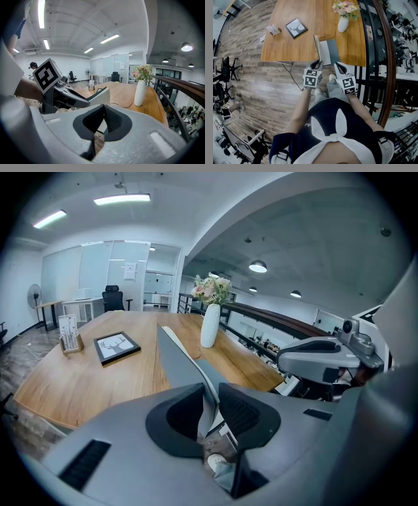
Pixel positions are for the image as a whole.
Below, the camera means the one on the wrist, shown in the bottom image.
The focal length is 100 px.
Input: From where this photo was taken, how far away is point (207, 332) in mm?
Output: Approximately 436 mm.
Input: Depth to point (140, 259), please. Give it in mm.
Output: Approximately 2071 mm.
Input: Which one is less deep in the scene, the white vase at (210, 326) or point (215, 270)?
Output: The white vase at (210, 326).
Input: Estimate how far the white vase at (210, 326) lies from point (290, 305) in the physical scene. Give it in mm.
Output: Approximately 5886 mm.
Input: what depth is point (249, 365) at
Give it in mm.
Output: Approximately 397 mm.
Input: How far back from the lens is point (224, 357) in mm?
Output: Approximately 424 mm.
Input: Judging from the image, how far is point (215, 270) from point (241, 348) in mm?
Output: Approximately 5883 mm.
